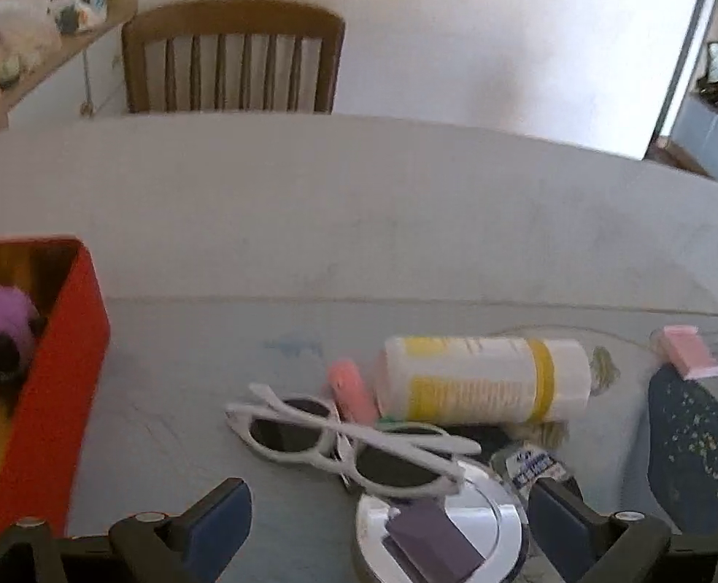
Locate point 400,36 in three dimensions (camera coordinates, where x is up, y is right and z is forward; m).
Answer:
(0.566, 0.083, 1.113)

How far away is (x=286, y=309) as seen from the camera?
33.8 cm

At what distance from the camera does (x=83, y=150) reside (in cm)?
49.1

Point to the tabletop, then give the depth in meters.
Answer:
(397, 214), 0.433 meters

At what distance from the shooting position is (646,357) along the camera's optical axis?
33.5cm

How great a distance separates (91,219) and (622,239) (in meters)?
0.451

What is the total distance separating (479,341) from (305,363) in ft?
0.325

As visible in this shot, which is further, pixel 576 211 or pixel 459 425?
pixel 576 211

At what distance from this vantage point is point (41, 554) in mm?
78

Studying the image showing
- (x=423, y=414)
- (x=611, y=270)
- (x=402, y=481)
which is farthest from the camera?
(x=611, y=270)

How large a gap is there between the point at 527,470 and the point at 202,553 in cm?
18.0

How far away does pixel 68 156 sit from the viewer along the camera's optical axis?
19.03 inches

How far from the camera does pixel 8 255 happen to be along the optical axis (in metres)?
0.275

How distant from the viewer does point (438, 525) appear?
7.68 inches

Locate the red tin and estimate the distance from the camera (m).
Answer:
(61, 396), 0.227 m

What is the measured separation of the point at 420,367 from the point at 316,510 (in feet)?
0.271

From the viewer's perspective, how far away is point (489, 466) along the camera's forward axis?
25.2 centimetres

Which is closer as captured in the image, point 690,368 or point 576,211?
point 690,368

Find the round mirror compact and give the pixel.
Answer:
[441,553]

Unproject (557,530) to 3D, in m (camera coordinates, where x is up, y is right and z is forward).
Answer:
(-0.057, 0.048, 0.117)
